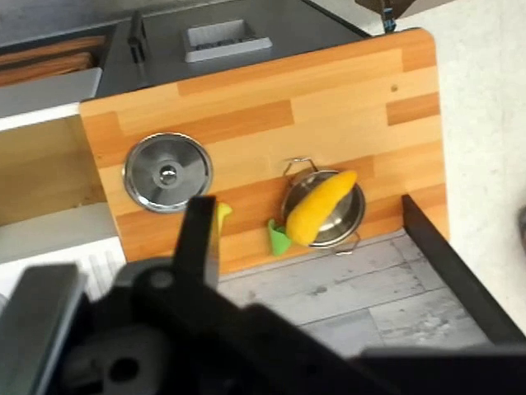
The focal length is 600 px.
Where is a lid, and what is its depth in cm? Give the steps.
Location: (166, 171)
Opposite edges: (132, 198), (200, 145)
Size in pixels = √((200 - 132)² + (198 - 145)²) = 86 px
Actual size ≈ 9.2 cm
Distance = focal length · actual size / size in pixels = 600 · 9.2 / 86 = 64.2 cm
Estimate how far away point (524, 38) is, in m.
1.257
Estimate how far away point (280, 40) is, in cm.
72.4
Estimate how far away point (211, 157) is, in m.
0.655
